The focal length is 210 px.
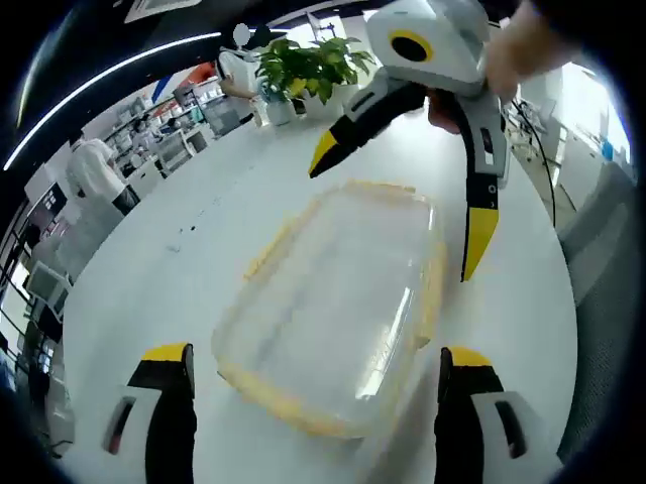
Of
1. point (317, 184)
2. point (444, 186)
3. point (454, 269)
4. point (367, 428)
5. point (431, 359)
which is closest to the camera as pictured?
point (367, 428)

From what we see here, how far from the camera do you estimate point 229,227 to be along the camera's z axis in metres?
0.313

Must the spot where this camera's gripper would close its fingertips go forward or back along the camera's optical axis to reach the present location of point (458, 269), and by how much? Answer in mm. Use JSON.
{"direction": "forward", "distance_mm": 59}

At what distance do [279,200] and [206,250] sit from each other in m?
0.139

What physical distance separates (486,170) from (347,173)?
0.864ft

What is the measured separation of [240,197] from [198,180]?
10.55 inches

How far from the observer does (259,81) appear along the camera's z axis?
22.27 inches

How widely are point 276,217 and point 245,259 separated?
80 mm

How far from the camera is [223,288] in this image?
0.231 meters

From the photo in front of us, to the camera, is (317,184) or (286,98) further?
(286,98)

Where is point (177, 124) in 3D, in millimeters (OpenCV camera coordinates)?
(-2906, -2539, 3064)

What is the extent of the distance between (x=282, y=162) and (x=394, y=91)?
34.5 cm

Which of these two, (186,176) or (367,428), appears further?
(186,176)

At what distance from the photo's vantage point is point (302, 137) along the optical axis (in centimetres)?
53.8

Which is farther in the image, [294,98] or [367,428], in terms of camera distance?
[294,98]

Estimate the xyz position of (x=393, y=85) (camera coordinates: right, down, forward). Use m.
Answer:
(0.059, -0.134, 0.128)

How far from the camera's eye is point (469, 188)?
0.348 ft

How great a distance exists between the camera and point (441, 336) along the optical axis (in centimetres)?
14.7

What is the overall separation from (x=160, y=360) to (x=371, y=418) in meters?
0.139

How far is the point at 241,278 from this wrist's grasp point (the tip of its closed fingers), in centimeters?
14.3

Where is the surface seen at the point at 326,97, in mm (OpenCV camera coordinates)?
(19, -452, 519)

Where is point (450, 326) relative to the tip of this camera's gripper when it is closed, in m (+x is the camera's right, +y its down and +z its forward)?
(0.114, 0.015, 0.026)

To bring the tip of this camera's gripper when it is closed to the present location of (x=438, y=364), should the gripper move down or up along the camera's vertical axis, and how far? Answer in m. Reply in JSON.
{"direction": "down", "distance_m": 0.040}

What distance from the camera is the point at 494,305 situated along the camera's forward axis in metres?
0.147

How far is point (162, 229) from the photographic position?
38.4cm

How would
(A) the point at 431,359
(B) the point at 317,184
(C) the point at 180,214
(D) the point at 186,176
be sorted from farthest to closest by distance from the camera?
(D) the point at 186,176 > (C) the point at 180,214 > (B) the point at 317,184 > (A) the point at 431,359

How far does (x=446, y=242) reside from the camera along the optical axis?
0.685ft
